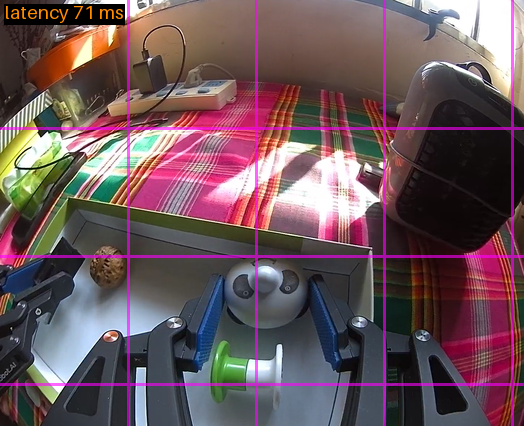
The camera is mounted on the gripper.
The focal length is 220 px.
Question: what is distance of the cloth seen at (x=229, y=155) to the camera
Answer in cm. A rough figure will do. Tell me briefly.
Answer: 21 cm.

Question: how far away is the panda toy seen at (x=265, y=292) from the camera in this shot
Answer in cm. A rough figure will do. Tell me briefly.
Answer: About 10 cm.

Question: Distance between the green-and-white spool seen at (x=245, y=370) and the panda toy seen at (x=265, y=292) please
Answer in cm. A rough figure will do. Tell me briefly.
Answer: roughly 4 cm

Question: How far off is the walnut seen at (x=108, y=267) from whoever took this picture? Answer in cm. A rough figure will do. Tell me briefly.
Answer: Estimated at 12 cm.

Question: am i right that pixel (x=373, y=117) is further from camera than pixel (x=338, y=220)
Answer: yes

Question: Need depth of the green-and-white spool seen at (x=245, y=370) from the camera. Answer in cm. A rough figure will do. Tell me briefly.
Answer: The camera is 8 cm from the green-and-white spool seen at (x=245, y=370).

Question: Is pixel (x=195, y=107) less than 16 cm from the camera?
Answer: no

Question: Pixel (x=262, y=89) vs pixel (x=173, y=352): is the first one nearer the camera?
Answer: no

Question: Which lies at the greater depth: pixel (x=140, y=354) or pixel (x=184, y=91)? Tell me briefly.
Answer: Probably pixel (x=184, y=91).

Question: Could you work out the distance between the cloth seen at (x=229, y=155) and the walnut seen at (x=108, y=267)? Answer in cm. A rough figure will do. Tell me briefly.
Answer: Around 15 cm, point to point.

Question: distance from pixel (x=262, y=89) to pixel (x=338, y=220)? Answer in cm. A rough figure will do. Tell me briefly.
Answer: 29 cm or so.

